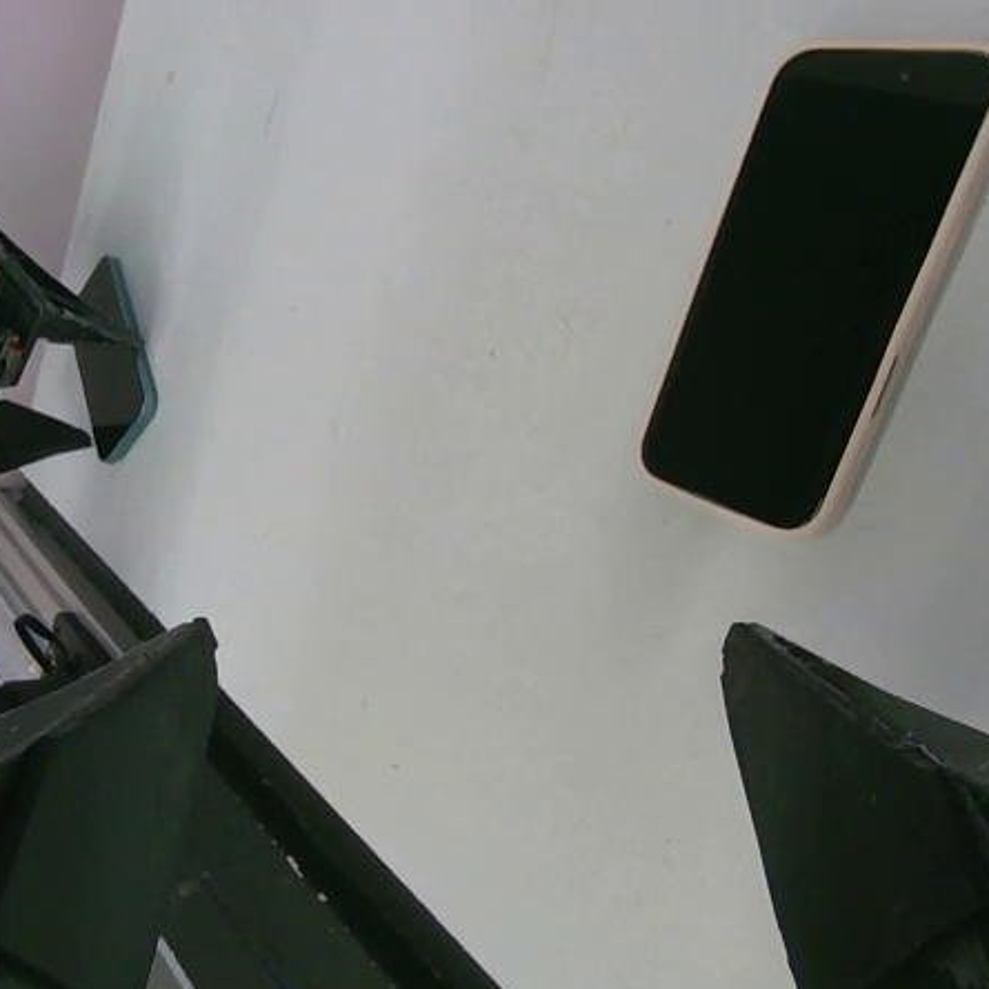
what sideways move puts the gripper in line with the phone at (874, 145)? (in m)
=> right by 0.122 m
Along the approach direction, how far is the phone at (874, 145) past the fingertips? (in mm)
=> around 175 mm
